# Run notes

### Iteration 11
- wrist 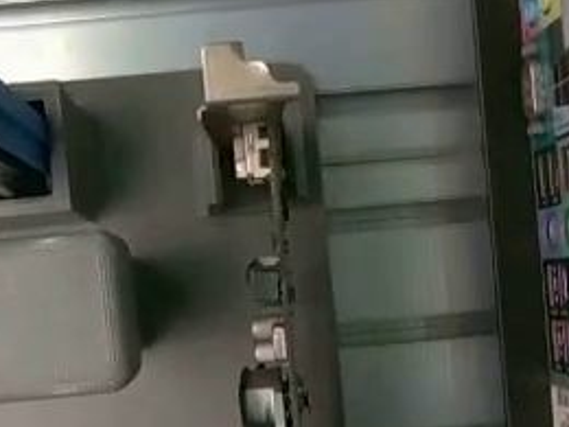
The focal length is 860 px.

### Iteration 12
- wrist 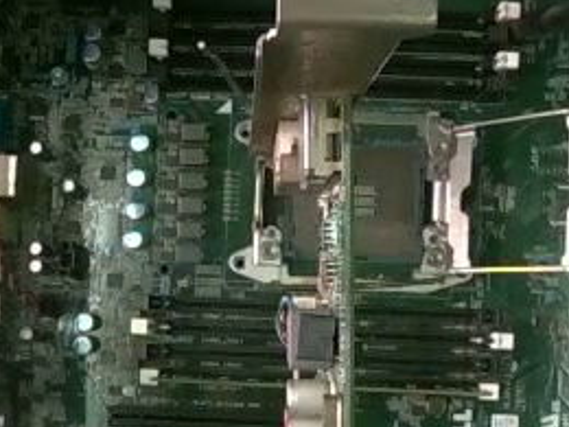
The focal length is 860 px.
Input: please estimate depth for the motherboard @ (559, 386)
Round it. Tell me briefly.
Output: It's roughly 14 in from the lens.
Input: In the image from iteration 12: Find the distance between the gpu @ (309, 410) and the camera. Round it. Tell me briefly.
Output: Roughly 6 in.
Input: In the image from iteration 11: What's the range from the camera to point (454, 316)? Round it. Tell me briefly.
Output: The depth is 12 in.
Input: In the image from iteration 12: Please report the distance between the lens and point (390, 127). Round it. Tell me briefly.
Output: Somewhere near 15 in.
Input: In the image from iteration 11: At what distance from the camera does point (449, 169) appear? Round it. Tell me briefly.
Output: 12 in from the camera.
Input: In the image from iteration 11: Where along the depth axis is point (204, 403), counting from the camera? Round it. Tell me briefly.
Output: Approximately 11 in.
